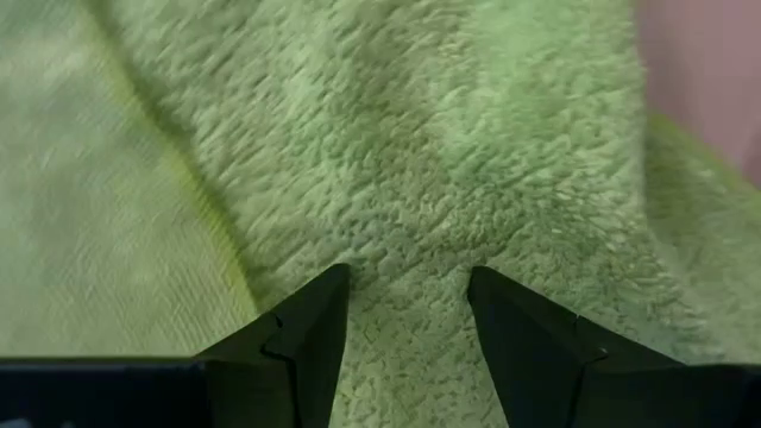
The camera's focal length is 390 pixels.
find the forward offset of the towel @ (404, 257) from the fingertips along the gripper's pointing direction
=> Around 0.6 centimeters
